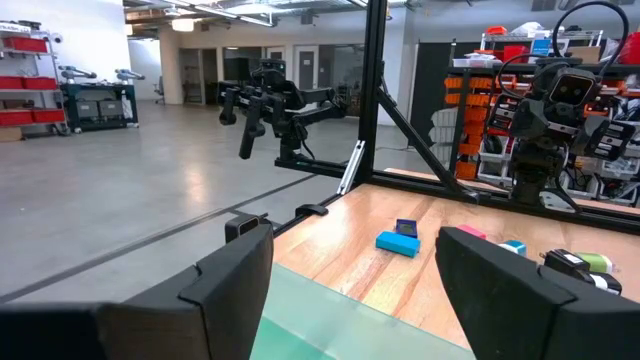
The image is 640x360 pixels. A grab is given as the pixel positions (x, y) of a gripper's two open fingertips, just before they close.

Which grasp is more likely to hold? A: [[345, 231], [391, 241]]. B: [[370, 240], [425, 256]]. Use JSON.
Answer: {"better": "B", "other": "finger_hits_object"}

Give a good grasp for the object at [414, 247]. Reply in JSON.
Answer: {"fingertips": [[373, 241], [423, 251]]}

